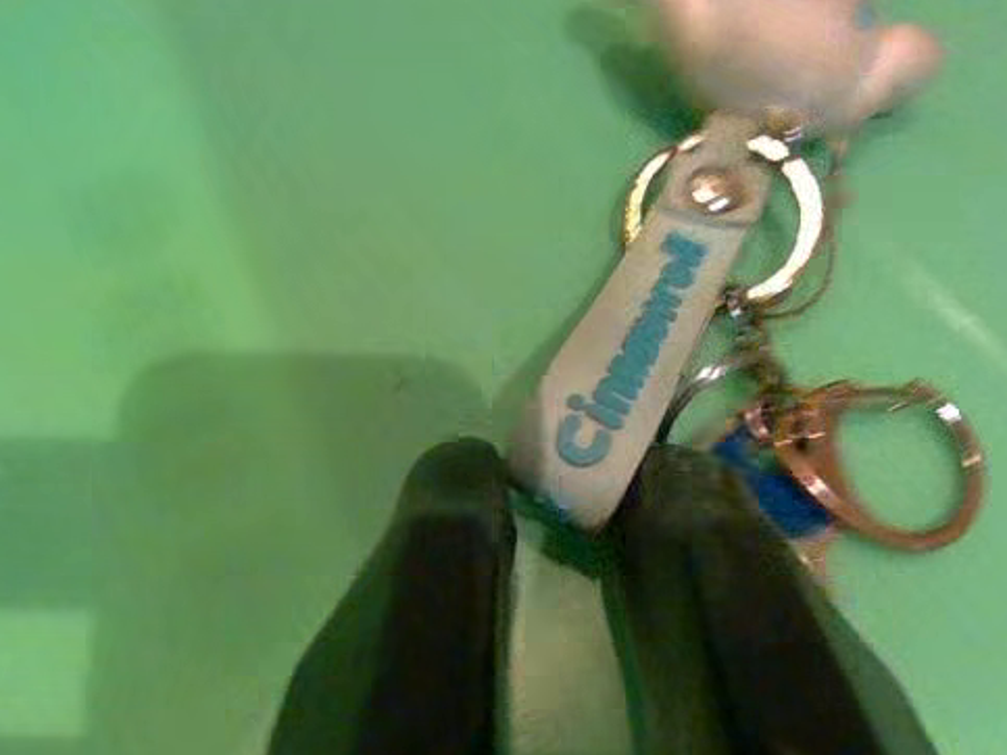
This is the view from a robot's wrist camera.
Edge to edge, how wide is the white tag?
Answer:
Approx. 13 mm
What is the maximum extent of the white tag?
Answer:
Approx. 57 mm
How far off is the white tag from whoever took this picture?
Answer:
Approx. 100 mm
